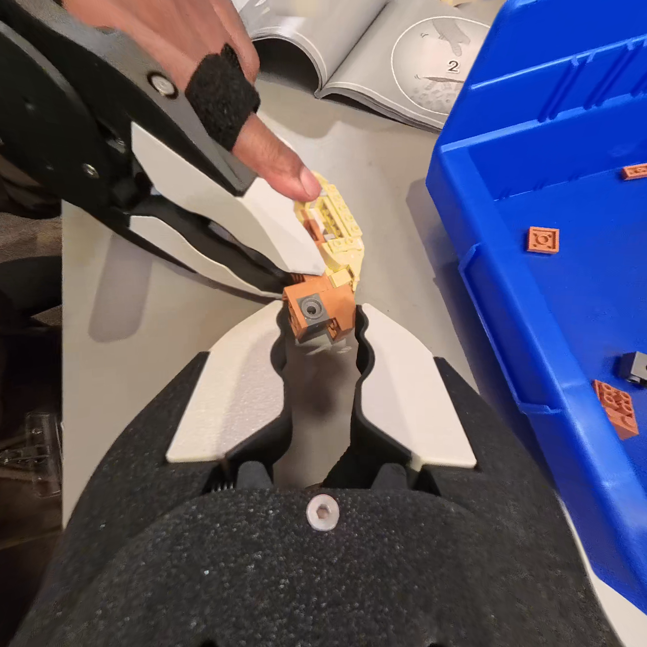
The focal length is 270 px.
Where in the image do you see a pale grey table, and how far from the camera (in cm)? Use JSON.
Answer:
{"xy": [385, 168], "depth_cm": 21.1}

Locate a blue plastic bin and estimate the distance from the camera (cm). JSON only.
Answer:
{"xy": [546, 175], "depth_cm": 17.4}

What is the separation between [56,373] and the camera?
0.758 ft

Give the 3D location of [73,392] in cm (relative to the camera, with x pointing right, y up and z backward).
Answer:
(-17.2, -4.8, -18.8)

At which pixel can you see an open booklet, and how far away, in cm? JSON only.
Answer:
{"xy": [367, 52], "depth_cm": 23.3}

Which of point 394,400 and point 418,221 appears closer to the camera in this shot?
point 394,400

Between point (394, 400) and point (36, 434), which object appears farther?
point (36, 434)

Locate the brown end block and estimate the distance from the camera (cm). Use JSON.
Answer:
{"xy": [340, 303], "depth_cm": 14.5}

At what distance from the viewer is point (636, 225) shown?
0.169 metres

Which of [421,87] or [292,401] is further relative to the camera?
[421,87]

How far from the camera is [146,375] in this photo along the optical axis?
0.184 m

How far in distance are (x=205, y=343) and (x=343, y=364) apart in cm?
9.6

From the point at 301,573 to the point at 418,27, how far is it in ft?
1.179

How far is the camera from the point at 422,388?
82 millimetres

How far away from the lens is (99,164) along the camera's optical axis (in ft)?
0.354

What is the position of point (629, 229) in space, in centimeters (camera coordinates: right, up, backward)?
(19.0, 5.8, -16.9)

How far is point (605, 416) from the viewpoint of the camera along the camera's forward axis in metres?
0.101

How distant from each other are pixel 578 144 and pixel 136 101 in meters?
0.221

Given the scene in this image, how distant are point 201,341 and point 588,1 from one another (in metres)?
0.243

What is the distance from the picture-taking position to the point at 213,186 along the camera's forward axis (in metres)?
0.104

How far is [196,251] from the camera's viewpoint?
144 millimetres
